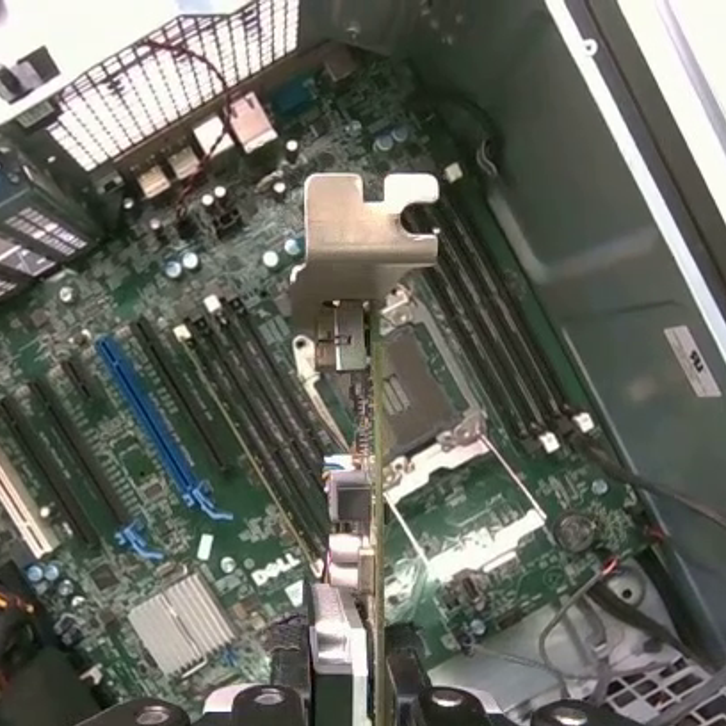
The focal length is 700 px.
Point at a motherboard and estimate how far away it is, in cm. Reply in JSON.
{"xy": [136, 419], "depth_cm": 36.7}
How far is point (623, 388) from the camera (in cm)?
33.4
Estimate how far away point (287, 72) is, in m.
0.332
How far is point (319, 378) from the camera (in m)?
0.365
